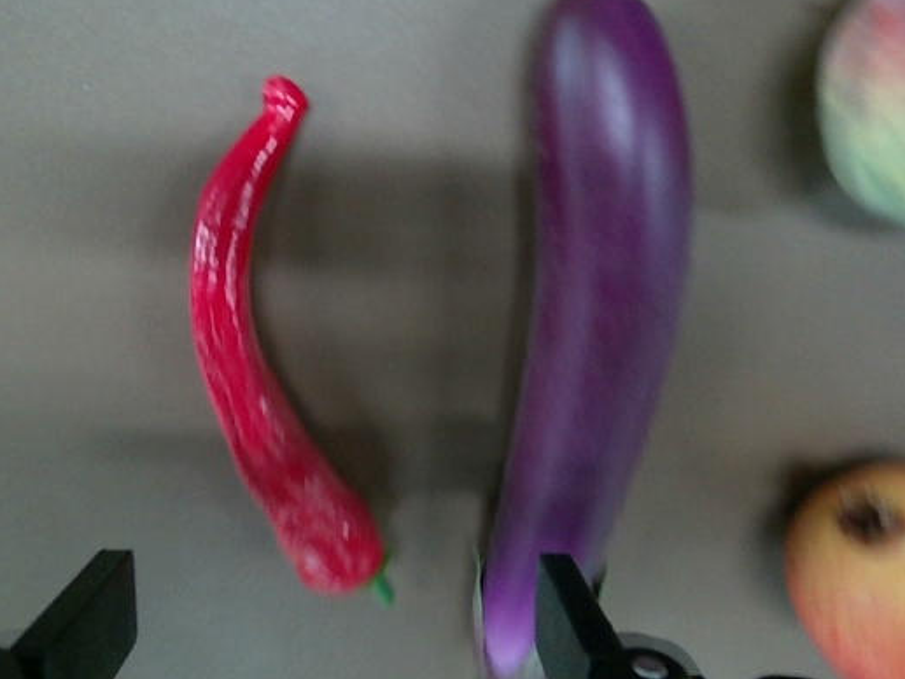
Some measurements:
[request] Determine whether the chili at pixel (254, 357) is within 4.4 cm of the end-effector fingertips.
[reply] no
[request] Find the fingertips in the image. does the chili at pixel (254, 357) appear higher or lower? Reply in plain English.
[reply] In the image, the chili at pixel (254, 357) appears higher than the fingertips.
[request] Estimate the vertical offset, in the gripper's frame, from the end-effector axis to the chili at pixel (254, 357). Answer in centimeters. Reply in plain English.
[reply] The gripper's vertical error to the chili at pixel (254, 357), expressed in its own frame, is 4.5 cm up.
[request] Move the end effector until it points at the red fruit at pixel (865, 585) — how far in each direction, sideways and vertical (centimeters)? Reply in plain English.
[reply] Move the gripper 16.3 cm to the right and 2.8 cm down.
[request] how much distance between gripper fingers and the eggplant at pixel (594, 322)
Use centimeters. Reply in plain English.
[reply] My estimate: 9.1 cm.
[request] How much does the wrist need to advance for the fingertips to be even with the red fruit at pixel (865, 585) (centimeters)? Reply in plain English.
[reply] 4.5 cm in the pointing direction.
